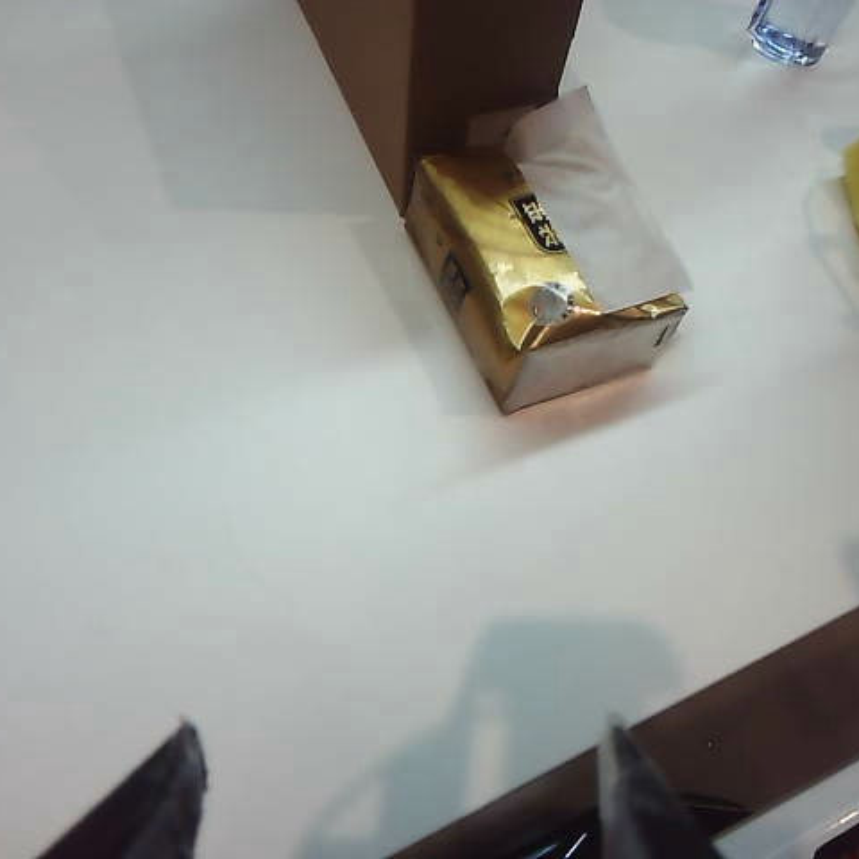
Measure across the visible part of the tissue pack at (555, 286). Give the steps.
Actual size ≈ 13.8 cm
Edge pixels: (486, 151), (604, 380)
Apparent size = sqrt((604 - 486)^2 + (380 - 151)^2) = 258 px
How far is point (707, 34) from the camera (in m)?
0.619
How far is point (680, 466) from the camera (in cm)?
43.8
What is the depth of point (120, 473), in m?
0.385
